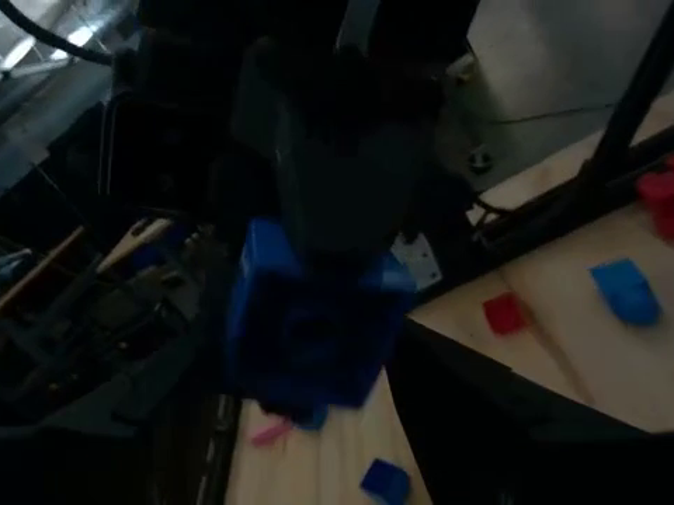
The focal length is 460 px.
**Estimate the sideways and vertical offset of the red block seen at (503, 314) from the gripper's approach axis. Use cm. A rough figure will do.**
23 centimetres right, 16 centimetres down

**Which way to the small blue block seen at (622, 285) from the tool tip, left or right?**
right

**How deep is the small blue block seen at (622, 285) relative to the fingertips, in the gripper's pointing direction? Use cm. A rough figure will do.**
about 26 centimetres

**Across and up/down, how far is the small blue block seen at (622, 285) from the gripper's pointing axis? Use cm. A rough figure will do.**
29 centimetres right, 10 centimetres down

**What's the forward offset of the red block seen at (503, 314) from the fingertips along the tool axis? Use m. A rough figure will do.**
about 0.32 metres

